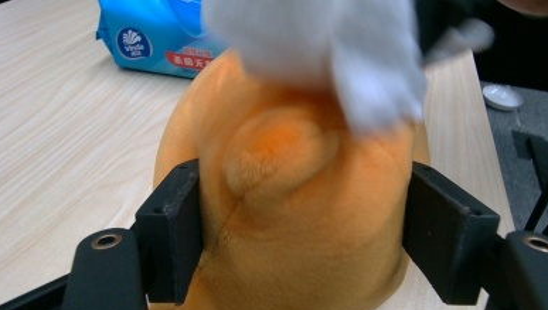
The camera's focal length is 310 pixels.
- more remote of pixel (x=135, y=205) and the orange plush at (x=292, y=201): pixel (x=135, y=205)
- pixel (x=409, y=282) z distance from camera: 16 cm
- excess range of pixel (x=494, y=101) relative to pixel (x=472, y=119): 109 cm
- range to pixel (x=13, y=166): 21 cm
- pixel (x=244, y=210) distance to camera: 7 cm
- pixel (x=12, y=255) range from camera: 16 cm
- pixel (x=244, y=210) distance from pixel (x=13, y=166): 22 cm
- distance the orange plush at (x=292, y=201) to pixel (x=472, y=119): 25 cm
